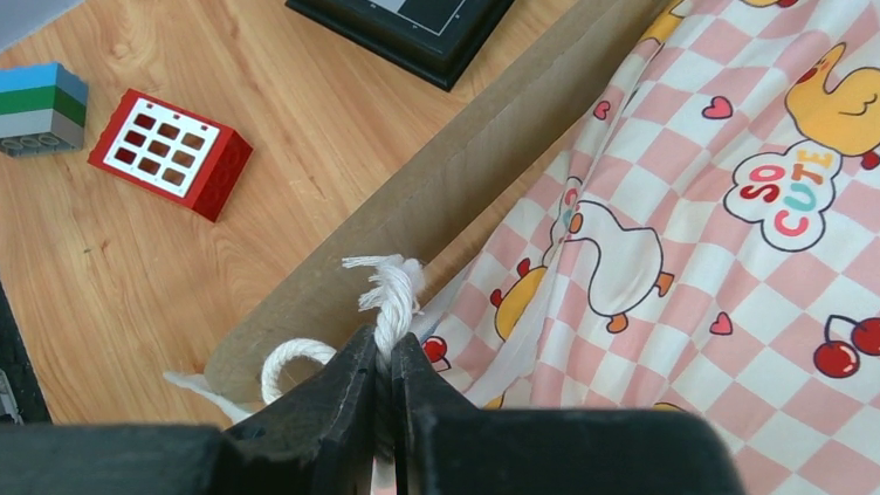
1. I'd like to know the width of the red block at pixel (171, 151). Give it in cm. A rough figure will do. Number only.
6
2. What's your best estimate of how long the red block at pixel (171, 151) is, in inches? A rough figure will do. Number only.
4
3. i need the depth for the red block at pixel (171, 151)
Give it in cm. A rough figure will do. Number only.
35
